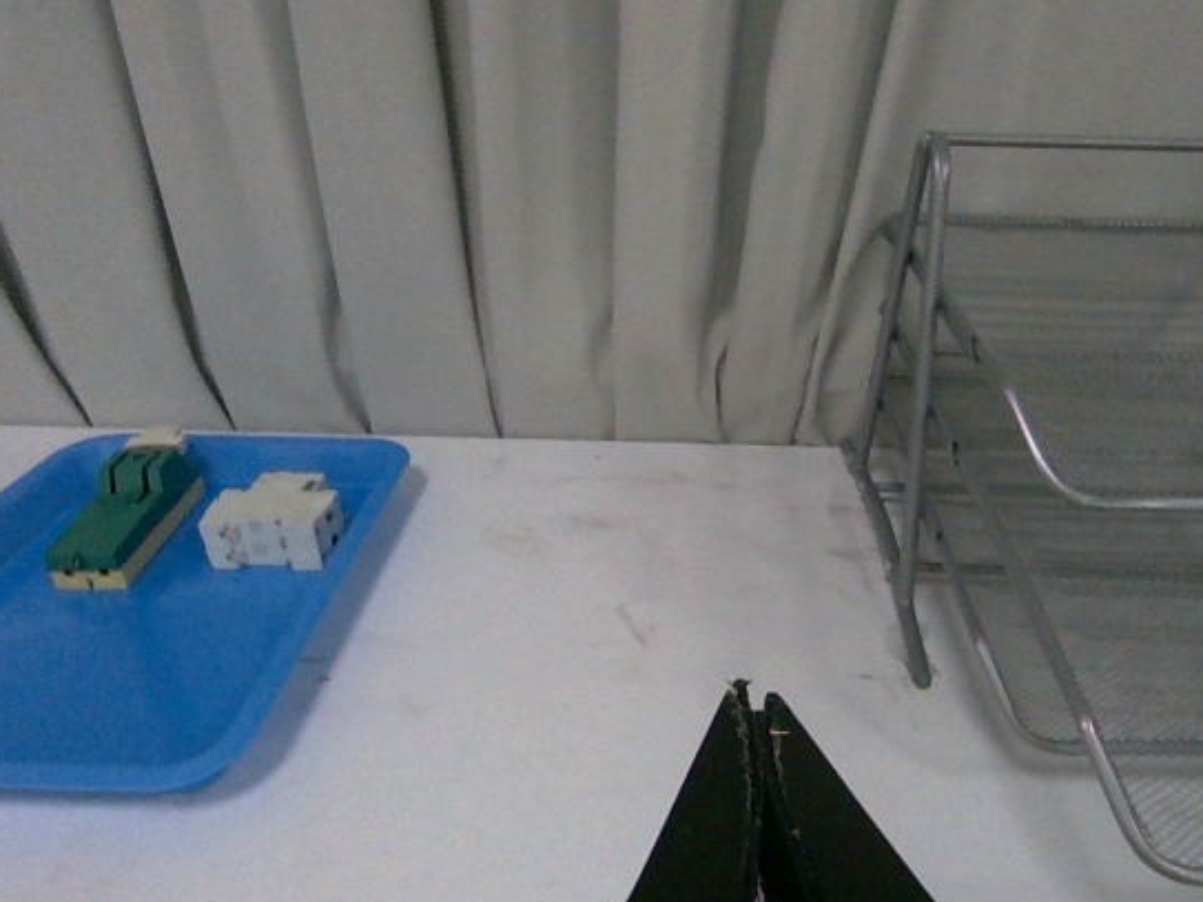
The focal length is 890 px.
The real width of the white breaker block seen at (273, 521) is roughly 8.7 centimetres.
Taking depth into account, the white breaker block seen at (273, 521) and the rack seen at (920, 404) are 40.1 centimetres apart.
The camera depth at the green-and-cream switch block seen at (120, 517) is 57.2 centimetres.
